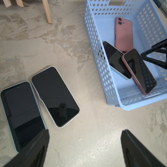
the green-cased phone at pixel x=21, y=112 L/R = left
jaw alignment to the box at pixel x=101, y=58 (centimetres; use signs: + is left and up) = [-4.2, +2.4]
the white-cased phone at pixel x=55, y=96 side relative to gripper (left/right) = left
